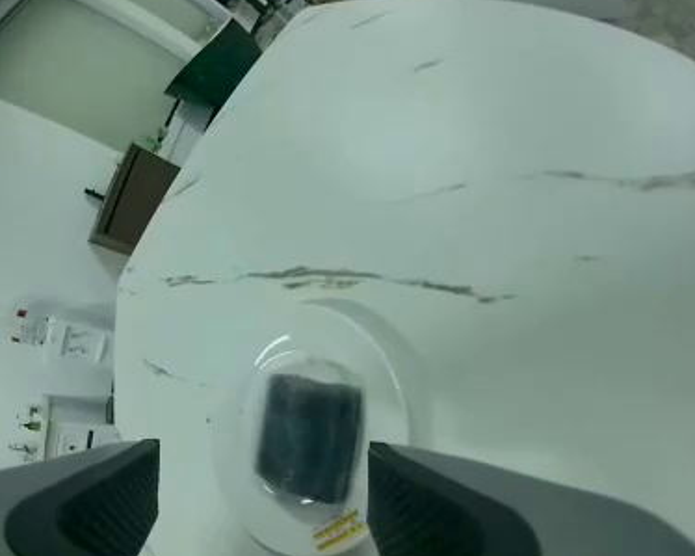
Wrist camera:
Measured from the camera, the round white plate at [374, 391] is 5.9 inches away.
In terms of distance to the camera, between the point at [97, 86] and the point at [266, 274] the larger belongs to the point at [97, 86].
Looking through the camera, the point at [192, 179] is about 16.6 inches away.
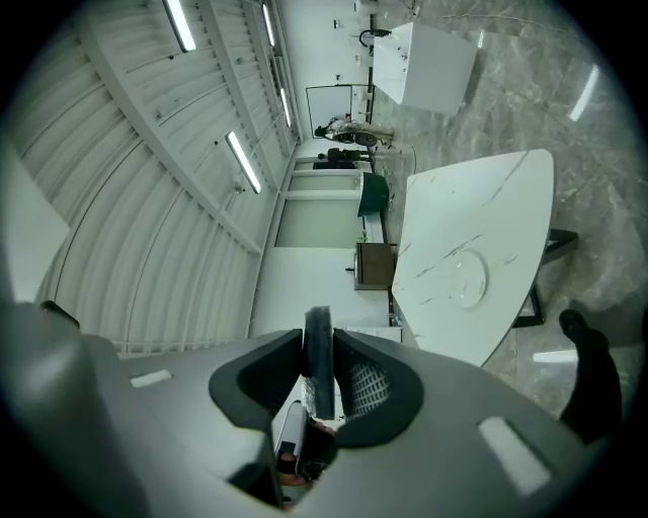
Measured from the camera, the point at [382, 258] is 104.6 inches away.
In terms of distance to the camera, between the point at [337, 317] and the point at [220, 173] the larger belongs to the point at [337, 317].
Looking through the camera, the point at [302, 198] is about 169.3 inches away.
